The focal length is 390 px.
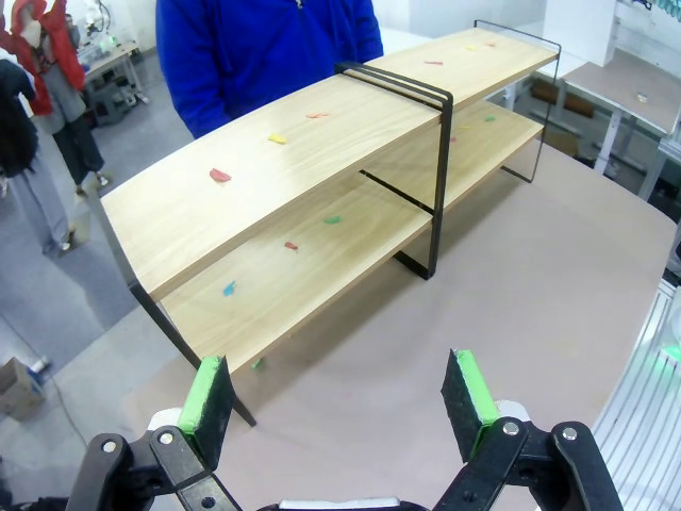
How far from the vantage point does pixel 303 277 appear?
0.537 meters

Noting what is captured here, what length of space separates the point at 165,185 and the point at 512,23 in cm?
269.5

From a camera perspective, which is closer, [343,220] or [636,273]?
[343,220]

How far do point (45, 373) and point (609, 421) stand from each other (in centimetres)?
220.6

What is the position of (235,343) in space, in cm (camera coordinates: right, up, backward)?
(-13.4, -10.5, -47.6)

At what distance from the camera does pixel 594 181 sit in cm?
84.8

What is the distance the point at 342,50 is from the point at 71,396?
1.710m

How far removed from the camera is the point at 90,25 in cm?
276.3

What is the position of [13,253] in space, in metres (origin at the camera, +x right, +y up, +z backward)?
(-2.386, 0.052, -2.093)

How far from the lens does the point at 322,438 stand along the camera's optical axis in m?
0.538

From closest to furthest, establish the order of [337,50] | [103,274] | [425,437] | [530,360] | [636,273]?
[425,437] < [530,360] < [636,273] < [337,50] < [103,274]

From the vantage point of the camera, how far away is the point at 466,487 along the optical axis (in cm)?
7.6

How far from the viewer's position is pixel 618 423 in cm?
59.2

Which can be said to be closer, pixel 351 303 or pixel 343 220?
pixel 343 220

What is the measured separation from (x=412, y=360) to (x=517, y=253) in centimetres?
32.0

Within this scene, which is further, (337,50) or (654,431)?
(337,50)

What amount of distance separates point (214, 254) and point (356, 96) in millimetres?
300

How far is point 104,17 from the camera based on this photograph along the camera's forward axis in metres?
2.839

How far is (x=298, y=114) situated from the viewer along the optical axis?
47.8 centimetres

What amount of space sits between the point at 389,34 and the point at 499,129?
1285 mm

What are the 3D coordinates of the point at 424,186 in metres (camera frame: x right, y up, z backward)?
(0.142, 0.126, -0.636)

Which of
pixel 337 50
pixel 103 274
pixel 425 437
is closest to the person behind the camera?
pixel 425 437

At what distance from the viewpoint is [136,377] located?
1.392 m
